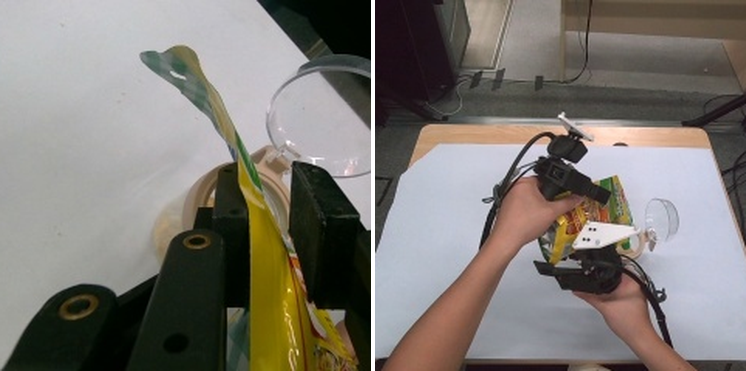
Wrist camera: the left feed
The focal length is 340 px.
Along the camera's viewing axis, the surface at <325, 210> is 7 cm out.
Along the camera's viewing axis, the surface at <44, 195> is 26 cm out.
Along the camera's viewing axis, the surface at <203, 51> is 35 cm out.
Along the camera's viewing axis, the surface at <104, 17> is 32 cm out.
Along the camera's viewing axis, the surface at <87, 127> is 29 cm out.
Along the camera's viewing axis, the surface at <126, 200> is 28 cm out.
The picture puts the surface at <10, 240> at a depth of 25 cm.
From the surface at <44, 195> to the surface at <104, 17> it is 17 cm.
